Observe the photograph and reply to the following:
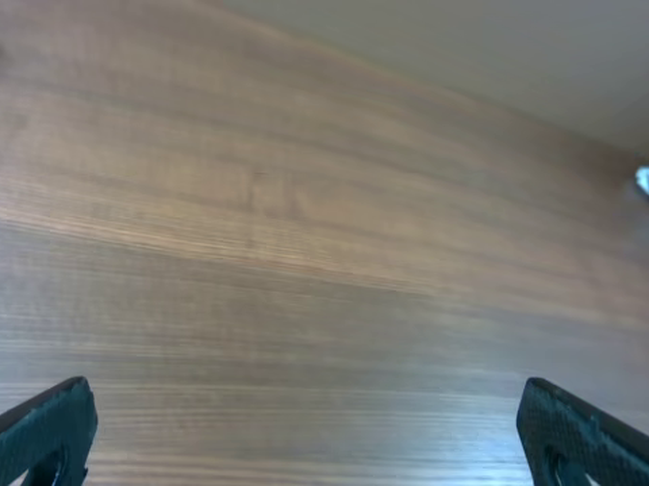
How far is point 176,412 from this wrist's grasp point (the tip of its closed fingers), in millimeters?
150

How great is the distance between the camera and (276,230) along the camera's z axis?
1.067ft

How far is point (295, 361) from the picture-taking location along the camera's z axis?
0.263 metres

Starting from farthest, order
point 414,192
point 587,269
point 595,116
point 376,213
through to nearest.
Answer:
point 595,116 > point 587,269 > point 414,192 > point 376,213

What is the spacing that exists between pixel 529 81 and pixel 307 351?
578mm

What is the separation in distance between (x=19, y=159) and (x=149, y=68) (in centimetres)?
16.1

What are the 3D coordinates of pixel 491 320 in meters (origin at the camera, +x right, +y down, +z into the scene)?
(0.135, 0.063, 0.358)

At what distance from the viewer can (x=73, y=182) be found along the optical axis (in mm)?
279

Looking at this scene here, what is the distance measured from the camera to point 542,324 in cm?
38.3

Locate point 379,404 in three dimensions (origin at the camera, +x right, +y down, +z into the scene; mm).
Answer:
(33, 98, 268)

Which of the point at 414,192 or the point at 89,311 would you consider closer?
the point at 89,311

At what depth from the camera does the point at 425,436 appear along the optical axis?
267 millimetres

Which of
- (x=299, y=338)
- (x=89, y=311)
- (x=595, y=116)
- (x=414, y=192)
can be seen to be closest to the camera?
(x=89, y=311)

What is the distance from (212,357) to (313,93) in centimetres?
32.8

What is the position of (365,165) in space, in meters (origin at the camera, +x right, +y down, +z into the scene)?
(0.040, -0.076, 0.429)

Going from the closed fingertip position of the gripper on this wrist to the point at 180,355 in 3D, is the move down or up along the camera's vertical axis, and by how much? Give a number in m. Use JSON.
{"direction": "down", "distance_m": 0.028}

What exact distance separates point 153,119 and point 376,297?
225mm

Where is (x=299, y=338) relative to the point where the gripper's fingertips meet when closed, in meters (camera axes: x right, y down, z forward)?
(-0.012, 0.026, 0.179)

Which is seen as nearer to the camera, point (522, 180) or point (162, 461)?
point (162, 461)

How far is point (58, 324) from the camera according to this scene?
221 mm

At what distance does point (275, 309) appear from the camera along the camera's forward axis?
11.06 inches

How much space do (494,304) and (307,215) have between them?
0.572 feet

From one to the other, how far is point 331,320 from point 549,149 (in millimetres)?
520

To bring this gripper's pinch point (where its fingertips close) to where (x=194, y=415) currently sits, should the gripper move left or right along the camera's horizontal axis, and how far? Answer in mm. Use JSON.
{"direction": "left", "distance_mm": 62}

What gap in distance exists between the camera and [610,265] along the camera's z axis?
1.644ft

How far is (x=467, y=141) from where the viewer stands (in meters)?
0.557

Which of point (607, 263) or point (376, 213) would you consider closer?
point (376, 213)
